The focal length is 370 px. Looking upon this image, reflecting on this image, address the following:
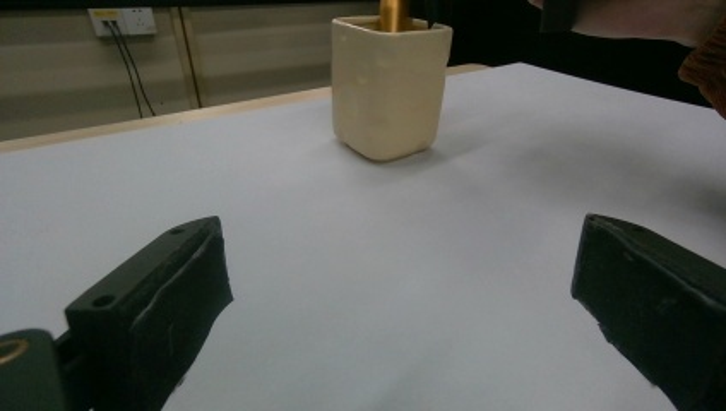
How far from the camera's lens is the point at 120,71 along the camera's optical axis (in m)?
1.203

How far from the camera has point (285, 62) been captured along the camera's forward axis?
5.141 ft

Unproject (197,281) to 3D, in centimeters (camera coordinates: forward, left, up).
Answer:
(7.9, 3.5, -1.6)

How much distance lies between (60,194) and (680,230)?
17.80 inches

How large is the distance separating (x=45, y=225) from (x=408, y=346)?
24.5cm

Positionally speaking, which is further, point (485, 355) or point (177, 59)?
point (177, 59)

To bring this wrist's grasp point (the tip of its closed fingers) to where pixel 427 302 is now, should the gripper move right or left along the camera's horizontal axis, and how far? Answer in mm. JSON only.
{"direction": "right", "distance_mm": 25}

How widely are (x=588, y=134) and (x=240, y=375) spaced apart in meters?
0.424

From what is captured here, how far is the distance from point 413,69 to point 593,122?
28.4cm

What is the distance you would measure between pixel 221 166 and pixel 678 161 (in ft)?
1.423

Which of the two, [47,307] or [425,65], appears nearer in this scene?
[47,307]

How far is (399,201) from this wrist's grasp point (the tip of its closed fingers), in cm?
17.0

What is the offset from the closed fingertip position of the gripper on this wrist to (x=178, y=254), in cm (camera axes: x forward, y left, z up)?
(-3.8, 4.7, -0.3)

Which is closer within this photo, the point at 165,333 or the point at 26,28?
the point at 165,333

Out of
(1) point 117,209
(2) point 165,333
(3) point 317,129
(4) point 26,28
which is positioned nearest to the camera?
(2) point 165,333

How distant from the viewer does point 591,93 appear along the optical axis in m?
0.547

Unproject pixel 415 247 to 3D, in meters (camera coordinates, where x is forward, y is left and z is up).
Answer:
(0.237, -0.034, -0.027)

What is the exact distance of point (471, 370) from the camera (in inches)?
6.57

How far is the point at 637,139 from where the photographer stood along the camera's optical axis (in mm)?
404

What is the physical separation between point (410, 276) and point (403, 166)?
136 mm

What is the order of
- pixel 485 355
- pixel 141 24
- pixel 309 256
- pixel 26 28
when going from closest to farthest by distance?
pixel 485 355 < pixel 309 256 < pixel 26 28 < pixel 141 24

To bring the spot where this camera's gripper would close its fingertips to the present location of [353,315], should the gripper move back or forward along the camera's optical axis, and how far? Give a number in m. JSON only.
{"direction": "forward", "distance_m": 0.078}

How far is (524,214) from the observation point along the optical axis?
27.3 centimetres

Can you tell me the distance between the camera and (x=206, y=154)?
332 millimetres

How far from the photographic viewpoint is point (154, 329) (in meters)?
0.065

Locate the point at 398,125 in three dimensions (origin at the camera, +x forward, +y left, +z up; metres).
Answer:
(0.307, -0.030, 0.066)

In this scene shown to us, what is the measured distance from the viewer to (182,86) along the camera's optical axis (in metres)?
1.353
